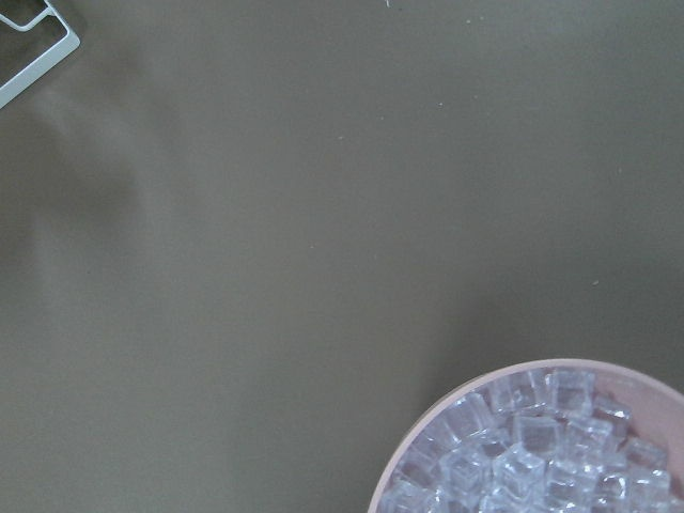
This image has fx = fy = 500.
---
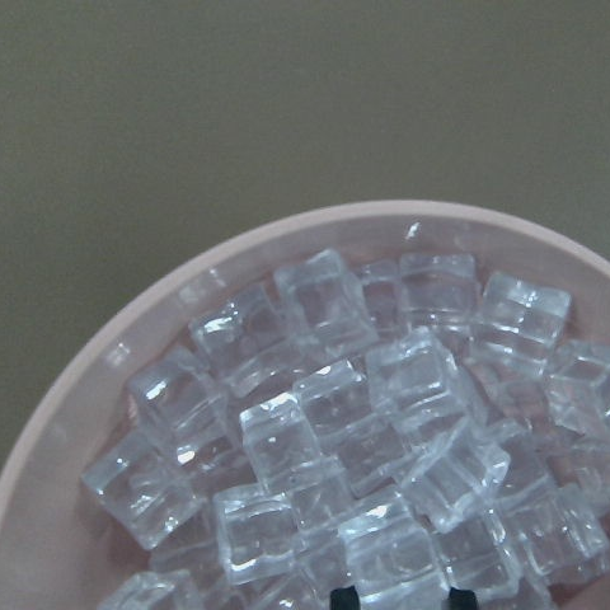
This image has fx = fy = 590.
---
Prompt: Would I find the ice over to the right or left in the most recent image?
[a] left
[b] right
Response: [a] left

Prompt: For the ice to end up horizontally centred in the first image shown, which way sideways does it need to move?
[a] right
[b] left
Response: [b] left

